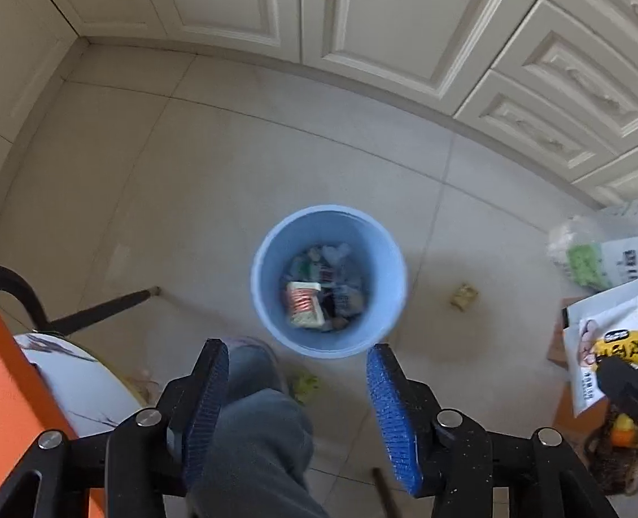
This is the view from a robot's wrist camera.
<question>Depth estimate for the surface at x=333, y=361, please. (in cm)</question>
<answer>Looks like 77.5 cm.</answer>
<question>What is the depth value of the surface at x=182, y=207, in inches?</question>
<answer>Roughly 32.0 in.</answer>
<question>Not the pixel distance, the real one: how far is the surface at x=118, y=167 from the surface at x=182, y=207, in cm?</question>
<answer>~24.3 cm</answer>
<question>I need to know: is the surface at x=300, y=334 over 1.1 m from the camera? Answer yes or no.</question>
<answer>No.</answer>
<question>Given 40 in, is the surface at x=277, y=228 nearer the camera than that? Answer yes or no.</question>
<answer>Yes.</answer>
